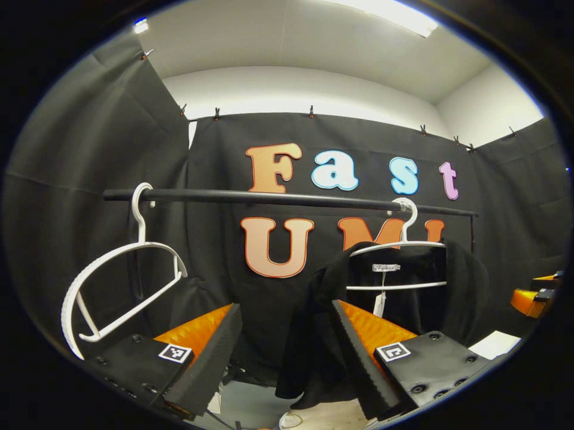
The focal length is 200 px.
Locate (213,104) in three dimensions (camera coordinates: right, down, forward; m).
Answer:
(-0.586, -1.006, 1.202)

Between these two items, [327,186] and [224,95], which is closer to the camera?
[327,186]

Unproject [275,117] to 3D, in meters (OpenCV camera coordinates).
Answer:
(-0.068, -0.687, 1.051)

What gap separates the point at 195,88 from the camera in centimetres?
129.5

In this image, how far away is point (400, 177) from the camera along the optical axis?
93.4 cm

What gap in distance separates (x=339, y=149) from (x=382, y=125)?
42.8 centimetres

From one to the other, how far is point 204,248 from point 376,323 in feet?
2.820

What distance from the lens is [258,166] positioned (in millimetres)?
935

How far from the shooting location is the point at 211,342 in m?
0.082

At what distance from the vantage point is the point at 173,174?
0.802 meters

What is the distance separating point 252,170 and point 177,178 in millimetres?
388

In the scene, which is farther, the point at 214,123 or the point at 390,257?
the point at 214,123

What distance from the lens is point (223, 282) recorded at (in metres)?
0.844

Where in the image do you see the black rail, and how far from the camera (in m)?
(286, 200), 0.263 m

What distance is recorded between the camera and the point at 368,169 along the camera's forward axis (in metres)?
0.942

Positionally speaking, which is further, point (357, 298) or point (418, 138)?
point (418, 138)

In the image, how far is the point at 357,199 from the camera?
29.1cm

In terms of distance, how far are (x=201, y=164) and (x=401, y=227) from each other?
110.7cm
